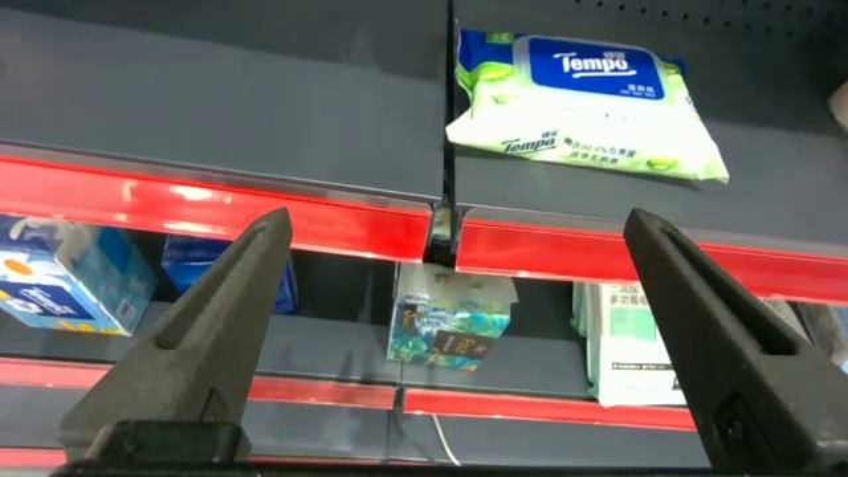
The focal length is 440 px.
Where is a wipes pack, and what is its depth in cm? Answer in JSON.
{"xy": [581, 104], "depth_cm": 29.5}
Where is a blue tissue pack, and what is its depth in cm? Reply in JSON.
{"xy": [77, 278], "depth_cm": 46.6}
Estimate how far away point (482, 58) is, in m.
0.319
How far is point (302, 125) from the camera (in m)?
0.307
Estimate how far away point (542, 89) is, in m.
0.297
